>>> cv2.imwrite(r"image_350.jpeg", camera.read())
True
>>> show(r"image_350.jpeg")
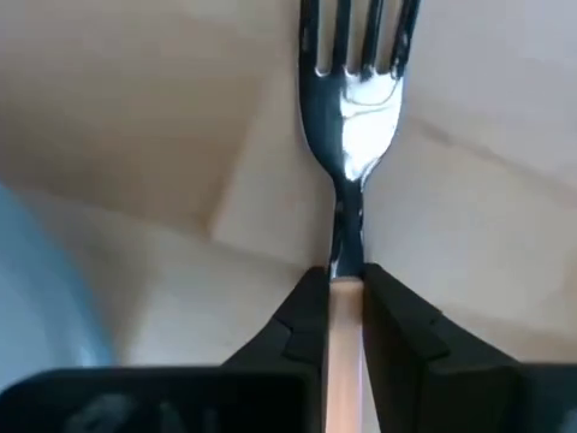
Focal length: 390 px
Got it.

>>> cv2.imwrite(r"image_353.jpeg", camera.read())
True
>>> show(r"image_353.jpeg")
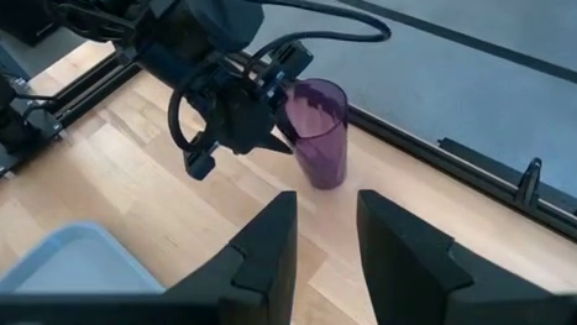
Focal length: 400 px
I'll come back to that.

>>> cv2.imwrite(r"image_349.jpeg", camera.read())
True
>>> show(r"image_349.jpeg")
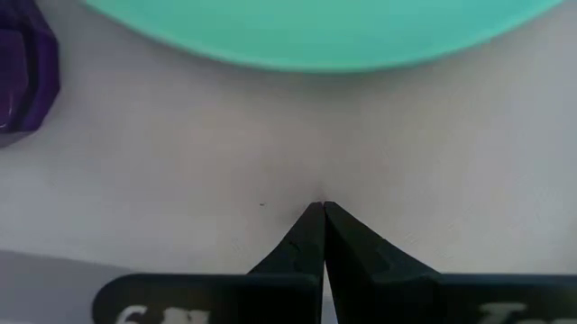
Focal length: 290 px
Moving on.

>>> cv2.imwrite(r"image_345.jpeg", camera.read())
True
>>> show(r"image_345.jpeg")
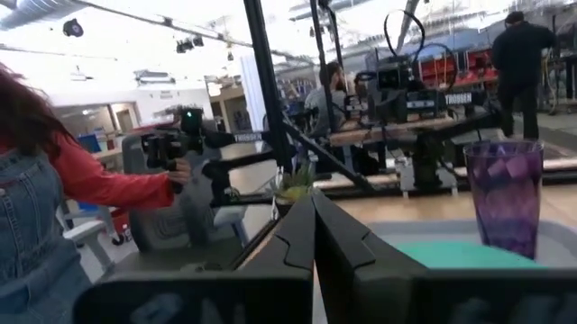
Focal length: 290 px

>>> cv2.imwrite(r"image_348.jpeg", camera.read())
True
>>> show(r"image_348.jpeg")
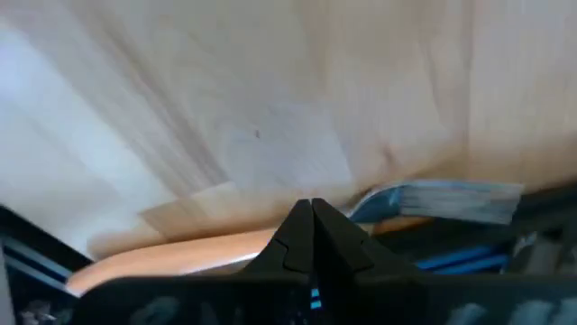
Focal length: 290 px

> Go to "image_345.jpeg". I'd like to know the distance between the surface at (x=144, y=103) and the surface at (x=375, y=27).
159.3 inches.
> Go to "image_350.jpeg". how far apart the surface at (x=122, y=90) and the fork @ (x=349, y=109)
2.1 inches.
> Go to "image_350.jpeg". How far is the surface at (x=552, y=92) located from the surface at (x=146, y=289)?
5.0 inches.
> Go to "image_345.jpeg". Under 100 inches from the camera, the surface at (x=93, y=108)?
No.
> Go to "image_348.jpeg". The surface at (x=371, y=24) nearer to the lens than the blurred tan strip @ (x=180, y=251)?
Yes.
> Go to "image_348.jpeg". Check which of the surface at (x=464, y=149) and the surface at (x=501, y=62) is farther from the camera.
The surface at (x=464, y=149).
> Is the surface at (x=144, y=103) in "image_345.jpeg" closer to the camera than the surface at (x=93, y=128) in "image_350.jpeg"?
No.
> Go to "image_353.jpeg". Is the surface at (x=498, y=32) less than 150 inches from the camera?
Yes.
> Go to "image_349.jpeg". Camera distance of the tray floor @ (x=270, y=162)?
4.7 inches.
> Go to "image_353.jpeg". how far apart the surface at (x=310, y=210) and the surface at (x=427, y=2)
76.9 inches.
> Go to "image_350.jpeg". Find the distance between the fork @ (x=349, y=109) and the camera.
3.7 inches.
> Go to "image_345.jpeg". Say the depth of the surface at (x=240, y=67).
202.9 inches.
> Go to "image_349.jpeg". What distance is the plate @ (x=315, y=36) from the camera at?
4.0 inches.
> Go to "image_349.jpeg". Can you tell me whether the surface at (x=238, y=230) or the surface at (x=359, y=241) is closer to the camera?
The surface at (x=359, y=241).
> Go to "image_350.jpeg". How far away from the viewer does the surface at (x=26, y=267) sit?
3.9 inches.
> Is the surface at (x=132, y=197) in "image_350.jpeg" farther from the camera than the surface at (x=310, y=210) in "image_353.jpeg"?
No.
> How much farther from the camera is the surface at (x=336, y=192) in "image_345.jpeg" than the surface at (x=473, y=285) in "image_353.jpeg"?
29.7 inches.
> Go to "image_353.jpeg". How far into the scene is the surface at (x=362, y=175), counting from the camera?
23.7 inches.
